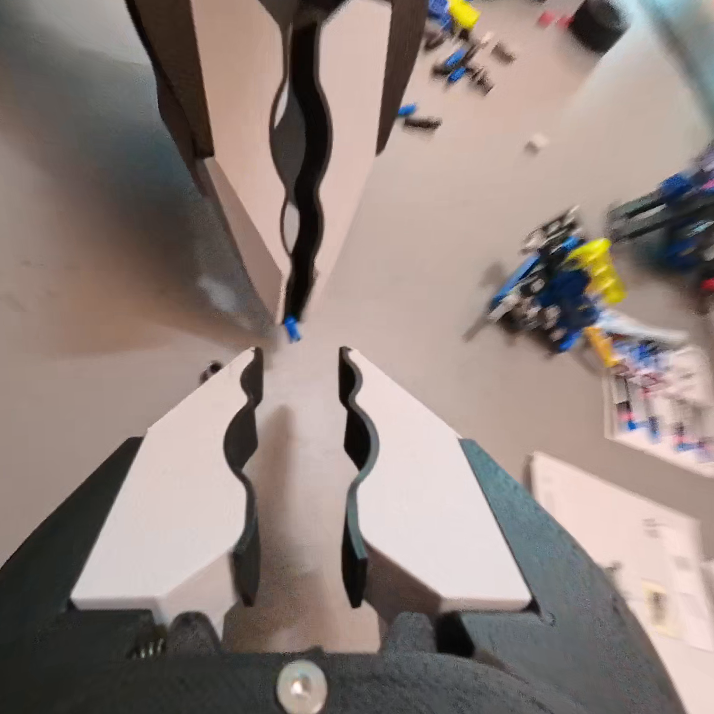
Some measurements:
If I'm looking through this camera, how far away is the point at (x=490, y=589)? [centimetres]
Its depth is about 6.5 cm.

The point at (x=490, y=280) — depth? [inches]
Roughly 10.3 in from the viewpoint.

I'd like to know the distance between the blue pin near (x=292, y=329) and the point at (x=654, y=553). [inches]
Close to 8.3 in.

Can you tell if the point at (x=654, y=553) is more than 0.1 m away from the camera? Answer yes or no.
Yes

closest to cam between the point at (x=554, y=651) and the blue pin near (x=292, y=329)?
The closer one is the point at (x=554, y=651).

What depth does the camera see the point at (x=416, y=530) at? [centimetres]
I'd say 7.3 cm.

